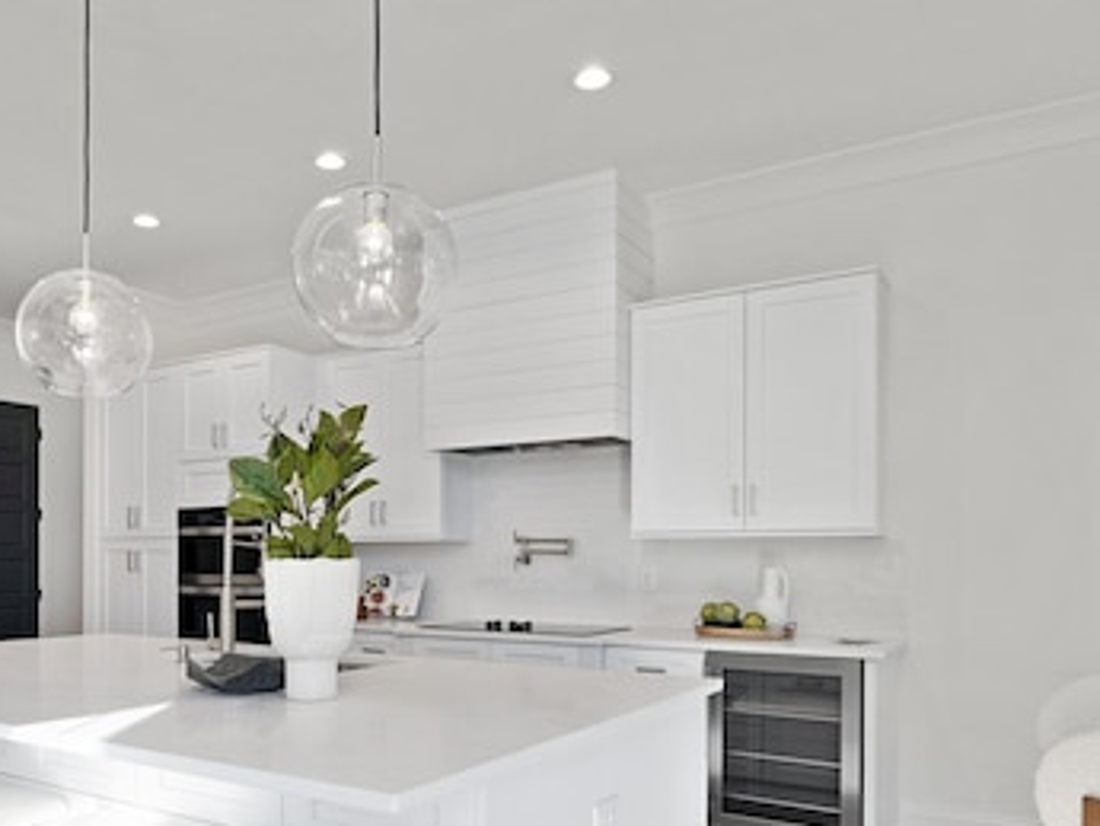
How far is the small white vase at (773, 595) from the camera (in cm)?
423.8
